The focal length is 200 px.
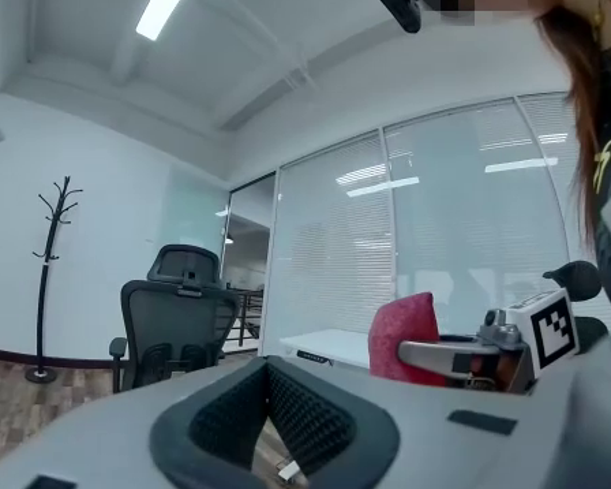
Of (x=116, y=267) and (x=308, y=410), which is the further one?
(x=116, y=267)

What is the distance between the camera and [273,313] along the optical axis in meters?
1.813

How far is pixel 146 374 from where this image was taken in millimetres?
631

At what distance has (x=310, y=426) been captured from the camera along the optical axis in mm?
69

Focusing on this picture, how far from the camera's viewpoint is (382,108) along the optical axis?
5.310 feet

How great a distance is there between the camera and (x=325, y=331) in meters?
1.325

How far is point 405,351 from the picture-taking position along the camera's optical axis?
0.664ft

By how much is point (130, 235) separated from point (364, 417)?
2.341m

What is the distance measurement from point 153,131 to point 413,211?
279.8cm

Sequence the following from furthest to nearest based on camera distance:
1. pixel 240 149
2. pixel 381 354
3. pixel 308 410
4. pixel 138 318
pixel 240 149 > pixel 138 318 > pixel 381 354 > pixel 308 410

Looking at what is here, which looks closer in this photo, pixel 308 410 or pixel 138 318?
pixel 308 410

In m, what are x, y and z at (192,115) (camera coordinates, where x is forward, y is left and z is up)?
(2.343, 1.496, 1.856)

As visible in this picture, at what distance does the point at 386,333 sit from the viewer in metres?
0.227

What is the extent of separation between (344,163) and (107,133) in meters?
2.462

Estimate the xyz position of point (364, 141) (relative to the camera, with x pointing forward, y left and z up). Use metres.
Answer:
(1.659, -0.520, 0.858)

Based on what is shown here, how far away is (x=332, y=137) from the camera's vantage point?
185.1 cm

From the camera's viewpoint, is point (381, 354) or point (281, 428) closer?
point (281, 428)

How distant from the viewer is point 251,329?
117.20 inches

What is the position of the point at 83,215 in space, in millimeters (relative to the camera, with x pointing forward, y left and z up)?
(1233, 2030, 303)

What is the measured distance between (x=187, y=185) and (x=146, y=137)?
777 millimetres

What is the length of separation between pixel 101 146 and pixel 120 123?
403mm

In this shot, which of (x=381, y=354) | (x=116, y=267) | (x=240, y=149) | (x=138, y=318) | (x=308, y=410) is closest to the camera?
(x=308, y=410)

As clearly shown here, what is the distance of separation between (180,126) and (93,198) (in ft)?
4.869
